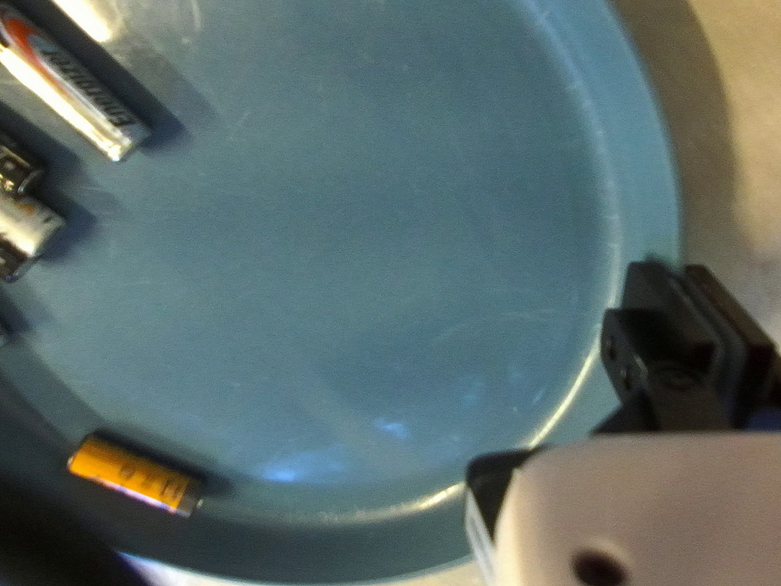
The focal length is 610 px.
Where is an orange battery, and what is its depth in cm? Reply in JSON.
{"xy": [134, 474], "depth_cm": 22.5}
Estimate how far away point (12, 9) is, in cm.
16.0
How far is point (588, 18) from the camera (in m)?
0.14
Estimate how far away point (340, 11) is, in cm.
15.4
